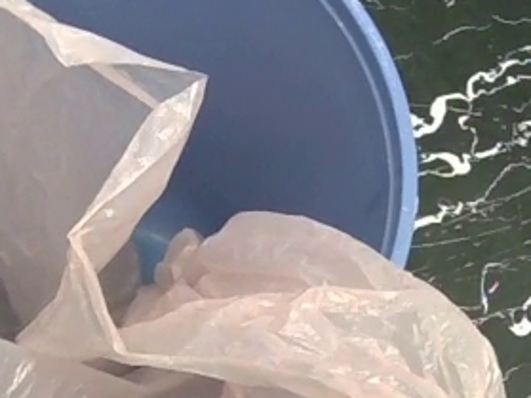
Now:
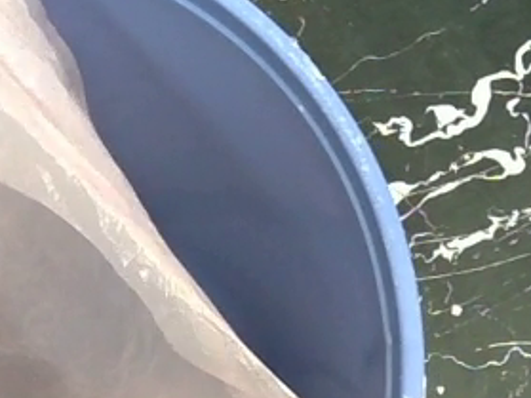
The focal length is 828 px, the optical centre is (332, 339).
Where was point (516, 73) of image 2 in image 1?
[467, 96]
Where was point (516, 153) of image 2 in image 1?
[464, 158]
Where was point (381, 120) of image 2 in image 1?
hidden
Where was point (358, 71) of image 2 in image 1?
hidden
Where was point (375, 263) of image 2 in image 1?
[385, 130]
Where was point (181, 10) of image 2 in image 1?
out of view
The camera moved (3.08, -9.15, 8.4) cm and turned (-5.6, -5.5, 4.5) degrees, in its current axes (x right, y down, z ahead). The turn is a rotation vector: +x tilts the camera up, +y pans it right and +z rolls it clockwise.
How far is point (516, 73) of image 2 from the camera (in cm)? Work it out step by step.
In image 1: (467, 96)
Lens distortion: small
Corrected for the turn = (467, 96) rotated by (5.6, 5.5, -4.5) degrees = (532, -14)
Disparity in y = -14 - 73 = -87 px
Pixels from centre = -14 - 339 = -353 px
Depth = (focal length * move down - pixels from centre * move ahead) / disparity = (828 * (-9.15) - (-353) * 8.4) / (-87) = (-7576.2 - (-2965.2)) / (-87) = -4611 / (-87) = 53.0 cm
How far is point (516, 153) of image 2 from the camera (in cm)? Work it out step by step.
In image 1: (464, 158)
Lens distortion: small
Corrected for the turn = (464, 158) rotated by (5.6, 5.5, -4.5) degrees = (533, 53)
Disparity in y = 53 - 153 = -100 px
Pixels from centre = 53 - 339 = -286 px
Depth = (focal length * move down - pixels from centre * move ahead) / disparity = (828 * (-9.15) - (-286) * 8.4) / (-100) = (-7576.2 - (-2402.4)) / (-100) = -5173.8 / (-100) = 51.7 cm
